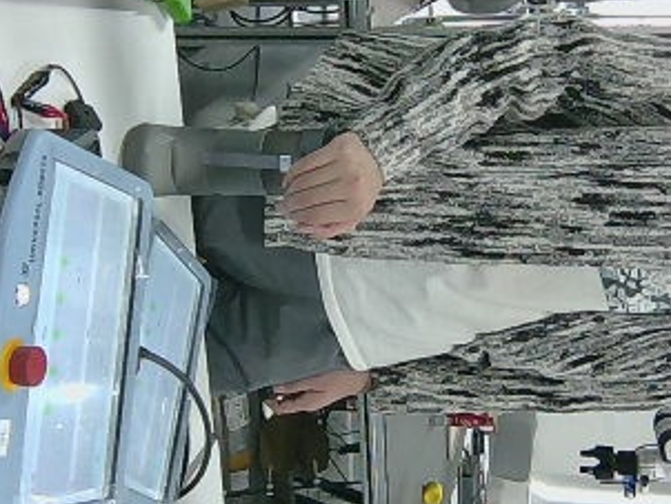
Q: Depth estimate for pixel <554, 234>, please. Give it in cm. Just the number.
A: 111.9
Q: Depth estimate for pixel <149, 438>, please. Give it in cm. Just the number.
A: 103.1
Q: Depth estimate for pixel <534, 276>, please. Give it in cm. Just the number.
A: 115.6
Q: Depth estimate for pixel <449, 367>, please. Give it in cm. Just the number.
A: 128.5
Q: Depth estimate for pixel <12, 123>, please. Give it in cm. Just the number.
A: 90.1
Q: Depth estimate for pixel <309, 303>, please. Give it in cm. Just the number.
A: 131.1
